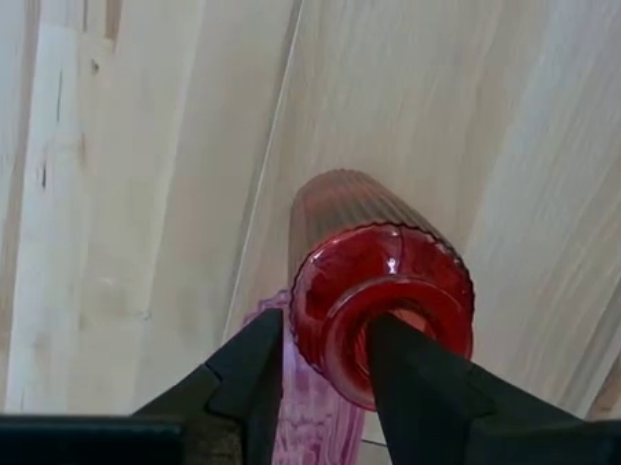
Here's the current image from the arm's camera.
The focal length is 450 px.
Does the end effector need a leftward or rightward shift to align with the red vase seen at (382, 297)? right
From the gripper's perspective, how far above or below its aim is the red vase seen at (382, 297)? up: 1.1 centimetres
